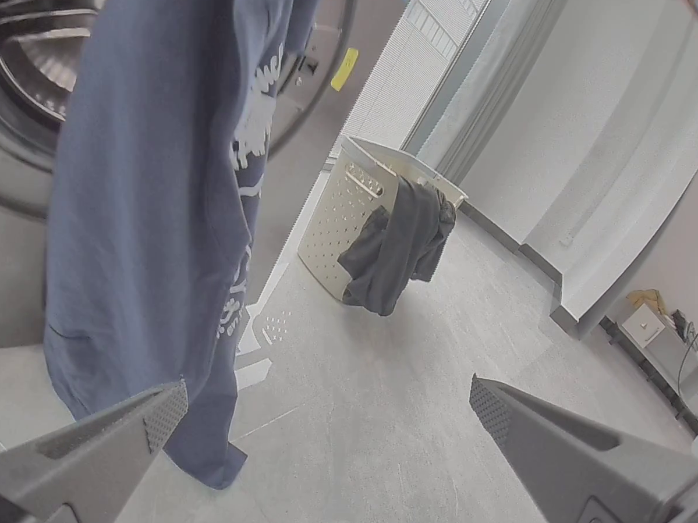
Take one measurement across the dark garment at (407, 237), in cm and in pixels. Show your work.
Actual size ~ 29.6 cm
Opposite edges: (358, 305), (440, 192)
Size in the image = sqrt((440 - 358)**2 + (305 - 192)**2) = 140 px
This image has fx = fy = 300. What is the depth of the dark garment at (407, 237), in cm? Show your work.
Distance = focal length * actual size / size in the image = 300 * 29.6 / 140 = 63.4 cm
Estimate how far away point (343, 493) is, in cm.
37.1
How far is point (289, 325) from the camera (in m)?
0.621
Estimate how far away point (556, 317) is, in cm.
139.8
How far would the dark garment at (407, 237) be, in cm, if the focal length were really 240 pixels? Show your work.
Distance = focal length * actual size / size in the image = 240 * 29.6 / 140 = 50.7 cm
